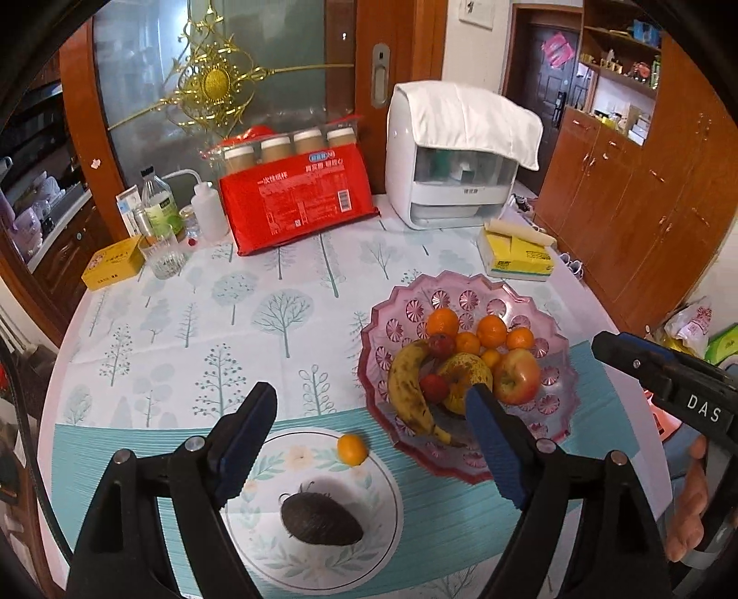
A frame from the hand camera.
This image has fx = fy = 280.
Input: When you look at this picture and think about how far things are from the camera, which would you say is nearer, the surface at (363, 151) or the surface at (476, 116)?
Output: The surface at (476, 116), it seems.
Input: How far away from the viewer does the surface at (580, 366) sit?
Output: It's about 361 millimeters away.
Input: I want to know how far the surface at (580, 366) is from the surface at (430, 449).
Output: Looks like 311 millimeters.
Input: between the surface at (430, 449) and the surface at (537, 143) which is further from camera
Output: The surface at (537, 143) lies farther out.
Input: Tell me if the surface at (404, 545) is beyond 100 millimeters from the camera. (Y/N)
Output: Y.
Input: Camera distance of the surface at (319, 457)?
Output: Estimated at 289 millimeters.
